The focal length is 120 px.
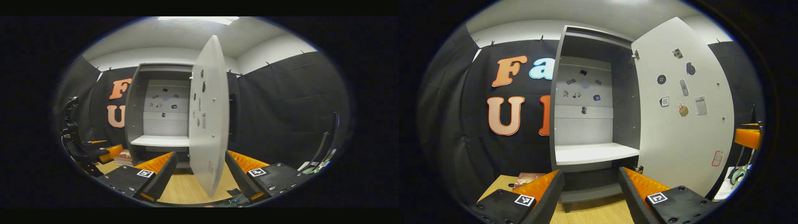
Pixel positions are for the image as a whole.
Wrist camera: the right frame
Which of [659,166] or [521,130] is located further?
[521,130]

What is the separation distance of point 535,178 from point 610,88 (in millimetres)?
763

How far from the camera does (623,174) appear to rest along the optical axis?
0.396ft

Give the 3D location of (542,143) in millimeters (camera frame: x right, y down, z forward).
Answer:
(-373, 234, 676)

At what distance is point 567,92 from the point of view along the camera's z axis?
63.5cm

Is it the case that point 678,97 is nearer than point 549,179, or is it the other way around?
point 549,179

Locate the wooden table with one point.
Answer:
(608, 210)

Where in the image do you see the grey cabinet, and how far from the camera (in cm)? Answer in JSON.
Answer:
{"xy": [590, 154], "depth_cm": 40.4}

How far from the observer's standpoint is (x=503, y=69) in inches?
24.30

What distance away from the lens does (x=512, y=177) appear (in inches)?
21.01

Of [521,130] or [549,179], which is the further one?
[521,130]

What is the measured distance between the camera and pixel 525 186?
0.076m

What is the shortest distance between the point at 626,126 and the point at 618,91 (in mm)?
244

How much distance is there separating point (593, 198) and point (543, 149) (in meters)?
0.502

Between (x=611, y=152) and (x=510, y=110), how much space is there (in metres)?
0.706

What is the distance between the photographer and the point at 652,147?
0.380 m

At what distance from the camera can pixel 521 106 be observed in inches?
25.75

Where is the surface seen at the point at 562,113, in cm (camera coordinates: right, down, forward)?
(-19.4, 0.7, 59.9)

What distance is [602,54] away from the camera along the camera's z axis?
2.030 ft
